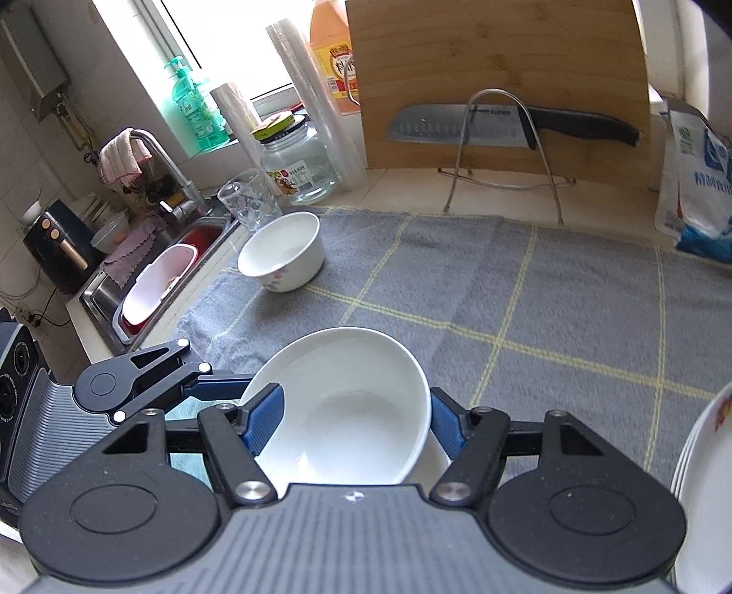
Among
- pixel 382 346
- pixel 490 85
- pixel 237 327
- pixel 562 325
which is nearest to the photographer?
pixel 382 346

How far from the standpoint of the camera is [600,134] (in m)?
0.228

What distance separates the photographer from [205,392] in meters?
0.186

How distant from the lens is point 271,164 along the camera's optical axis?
1.650ft

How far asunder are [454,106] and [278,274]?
27.4 cm

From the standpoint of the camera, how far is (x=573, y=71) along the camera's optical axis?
0.220m

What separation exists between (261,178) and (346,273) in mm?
219

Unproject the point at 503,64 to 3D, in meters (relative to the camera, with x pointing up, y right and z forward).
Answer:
(0.260, 0.160, 0.261)

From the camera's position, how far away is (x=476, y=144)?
0.327 meters

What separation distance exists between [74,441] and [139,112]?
1.006 metres

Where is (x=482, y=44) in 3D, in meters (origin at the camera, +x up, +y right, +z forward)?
(0.285, 0.141, 0.260)

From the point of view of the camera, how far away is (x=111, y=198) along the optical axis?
1.110m

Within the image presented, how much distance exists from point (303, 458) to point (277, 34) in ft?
1.555

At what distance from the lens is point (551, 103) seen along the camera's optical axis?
254 mm

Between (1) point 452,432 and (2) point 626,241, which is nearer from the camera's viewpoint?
(1) point 452,432

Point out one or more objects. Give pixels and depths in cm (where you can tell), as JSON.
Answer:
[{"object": "sink", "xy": [151, 283], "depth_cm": 67.9}, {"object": "smaller flowered bowl", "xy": [283, 251]}]

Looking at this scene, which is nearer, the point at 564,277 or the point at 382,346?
the point at 382,346

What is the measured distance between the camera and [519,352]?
0.251 m
